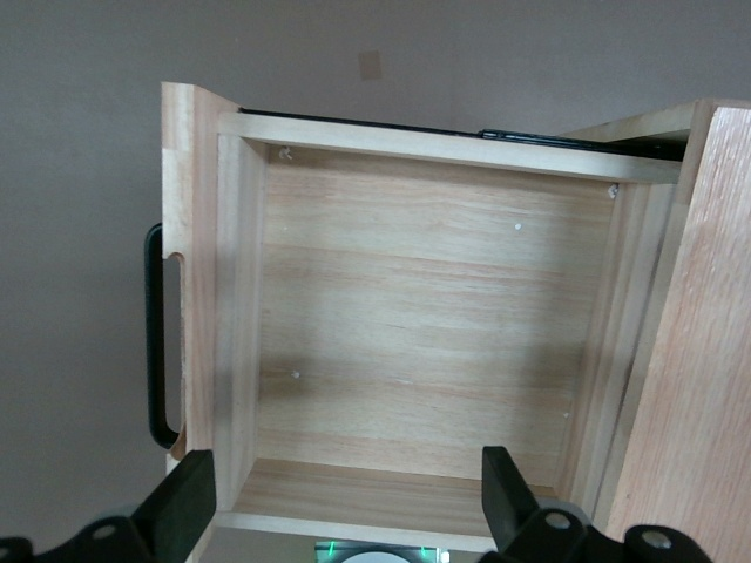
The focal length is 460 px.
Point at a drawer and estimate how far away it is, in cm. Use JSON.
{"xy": [411, 299], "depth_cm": 36.0}
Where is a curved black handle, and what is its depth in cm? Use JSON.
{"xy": [157, 421], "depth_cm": 32.8}
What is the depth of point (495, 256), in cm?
34.9
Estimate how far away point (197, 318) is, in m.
0.27
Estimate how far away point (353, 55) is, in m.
0.51
